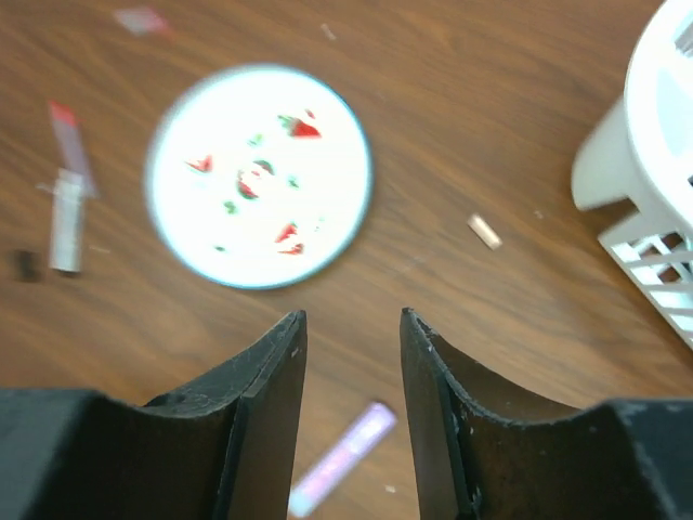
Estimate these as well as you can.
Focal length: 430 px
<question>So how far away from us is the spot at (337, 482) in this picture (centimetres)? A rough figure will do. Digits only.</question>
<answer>37</answer>
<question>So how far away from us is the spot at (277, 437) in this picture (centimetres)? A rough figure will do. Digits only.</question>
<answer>10</answer>
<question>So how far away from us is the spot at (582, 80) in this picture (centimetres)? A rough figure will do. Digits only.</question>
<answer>39</answer>
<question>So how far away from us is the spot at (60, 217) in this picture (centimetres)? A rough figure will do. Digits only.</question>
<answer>42</answer>
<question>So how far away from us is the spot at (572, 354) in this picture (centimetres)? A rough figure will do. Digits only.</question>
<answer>36</answer>
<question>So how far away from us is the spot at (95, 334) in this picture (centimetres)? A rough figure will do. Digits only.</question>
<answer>40</answer>
